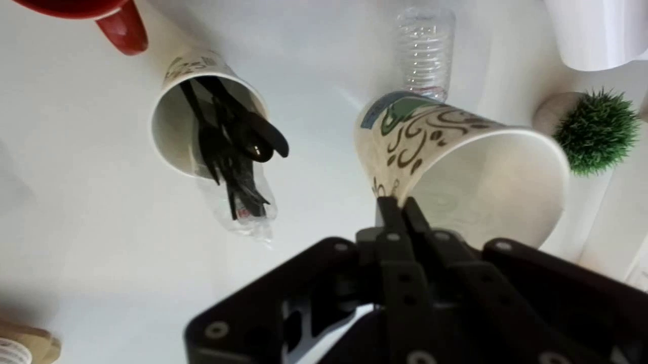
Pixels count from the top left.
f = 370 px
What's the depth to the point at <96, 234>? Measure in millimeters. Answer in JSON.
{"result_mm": 425}

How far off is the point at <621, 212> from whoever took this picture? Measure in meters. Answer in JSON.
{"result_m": 0.724}

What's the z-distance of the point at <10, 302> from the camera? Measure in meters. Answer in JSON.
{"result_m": 0.435}

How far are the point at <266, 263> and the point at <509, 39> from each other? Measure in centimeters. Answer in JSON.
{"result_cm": 45.0}

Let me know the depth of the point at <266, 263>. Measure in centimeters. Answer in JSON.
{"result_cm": 55.0}

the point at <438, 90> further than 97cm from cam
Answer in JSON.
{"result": false}

